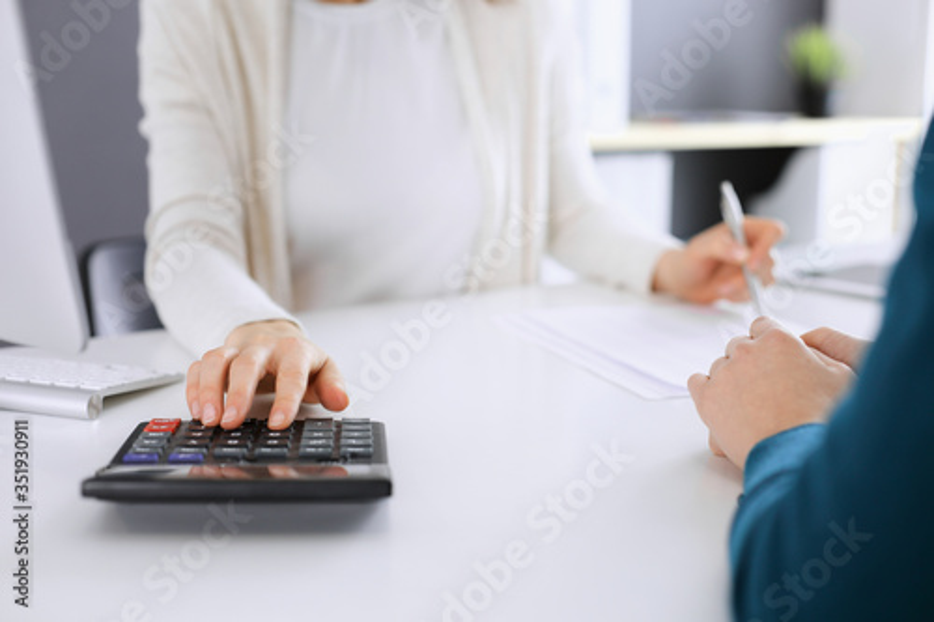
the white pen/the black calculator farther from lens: the white pen
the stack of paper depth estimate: 109 cm
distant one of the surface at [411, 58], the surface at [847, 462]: the surface at [411, 58]
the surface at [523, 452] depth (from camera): 85 cm
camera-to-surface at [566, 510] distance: 78 cm
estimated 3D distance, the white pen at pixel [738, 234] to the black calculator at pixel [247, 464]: 58 cm
